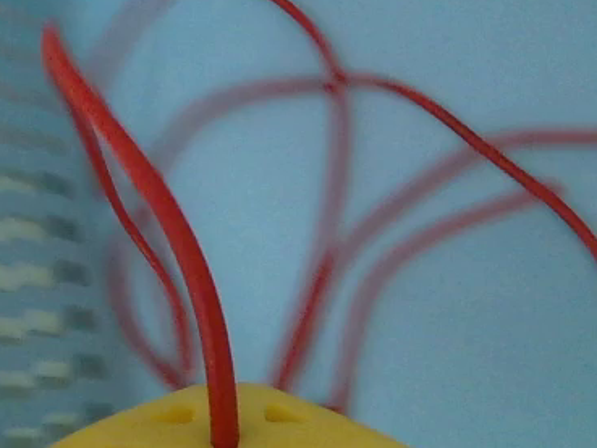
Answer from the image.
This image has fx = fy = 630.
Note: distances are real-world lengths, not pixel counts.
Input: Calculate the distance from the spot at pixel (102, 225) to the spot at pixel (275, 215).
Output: 0.063 m.
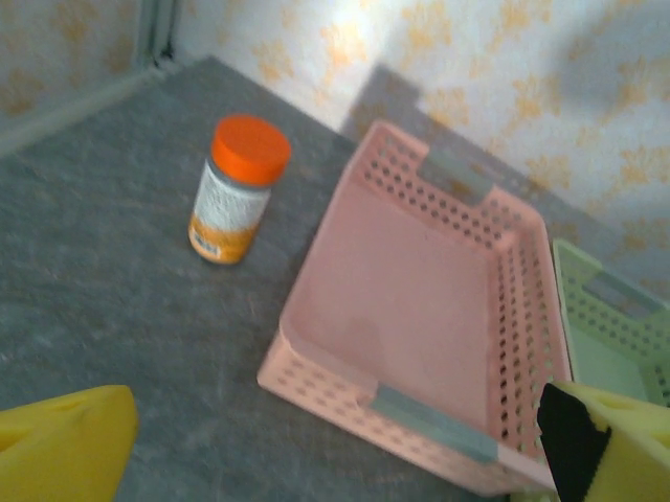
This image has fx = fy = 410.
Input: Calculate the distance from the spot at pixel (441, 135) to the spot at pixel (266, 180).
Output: 0.301 m.
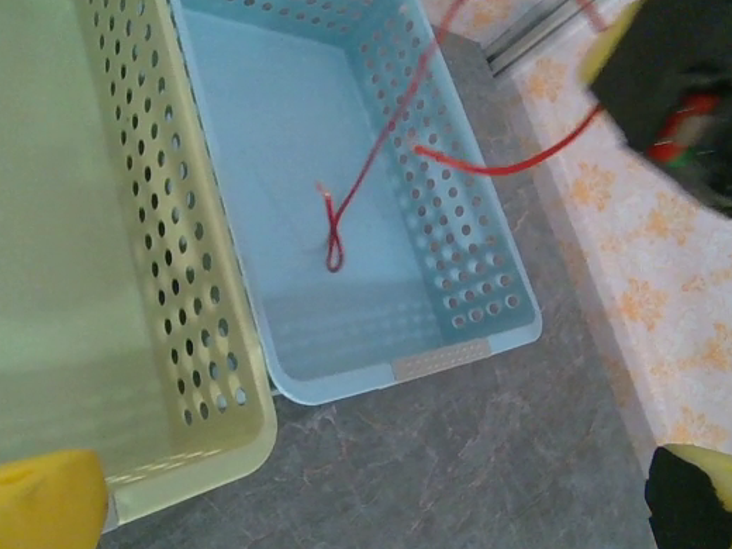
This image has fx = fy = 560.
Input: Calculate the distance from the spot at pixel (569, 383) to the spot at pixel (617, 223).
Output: 0.206 m.
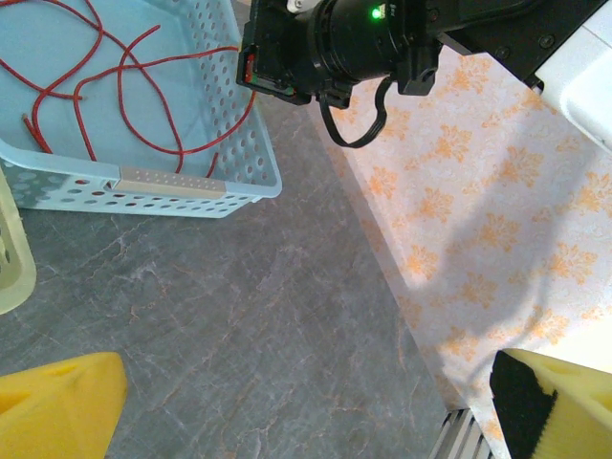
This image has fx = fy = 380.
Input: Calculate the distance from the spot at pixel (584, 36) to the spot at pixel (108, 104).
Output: 0.349 m.
